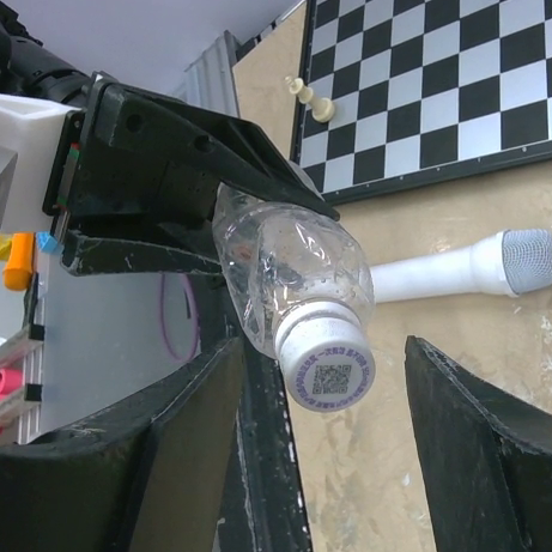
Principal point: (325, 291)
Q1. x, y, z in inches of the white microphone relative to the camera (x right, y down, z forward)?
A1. (5.1, -0.8, 12.6)

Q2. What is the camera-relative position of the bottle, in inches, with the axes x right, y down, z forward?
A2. (-0.4, -0.3, 6.9)

